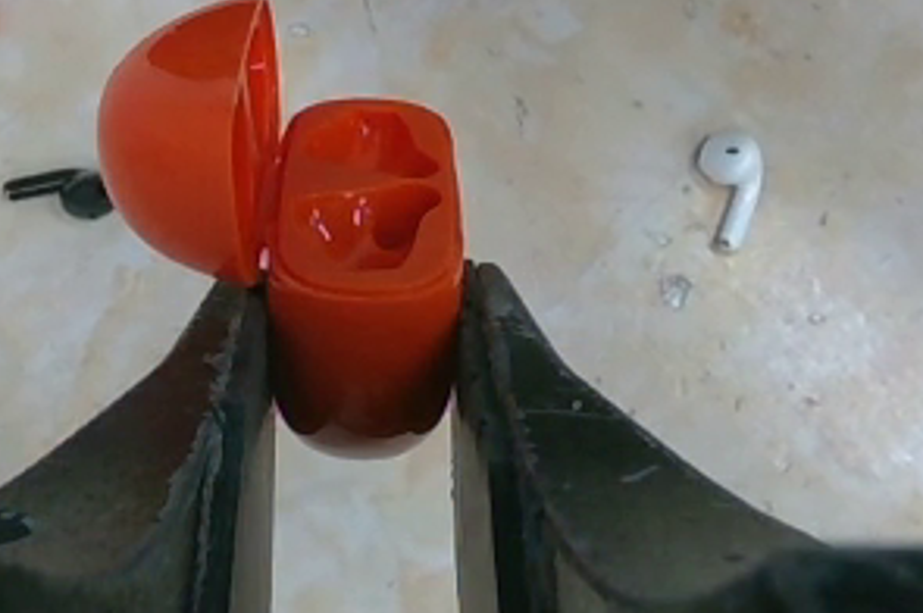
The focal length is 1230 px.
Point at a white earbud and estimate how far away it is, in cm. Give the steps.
Location: (730, 154)
Opposite edges: (730, 132), (730, 251)
Span in the image = 251 − 132 = 119 px
True span ≈ 3.3 cm
Distance from the camera = focal length × true span ÷ span in the image = 1230 × 3.3 ÷ 119 = 34.1 cm
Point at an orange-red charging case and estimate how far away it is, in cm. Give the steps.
Location: (333, 214)
Opposite edges: (170, 27), (453, 381)
Span in the image = √((453 − 170)² + (381 − 27)²) = 453 px
True span ≈ 5.1 cm
Distance from the camera = focal length × true span ÷ span in the image = 1230 × 5.1 ÷ 453 = 13.8 cm
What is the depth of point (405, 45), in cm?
35.8
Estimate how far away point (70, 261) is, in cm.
33.9
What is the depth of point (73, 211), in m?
0.34
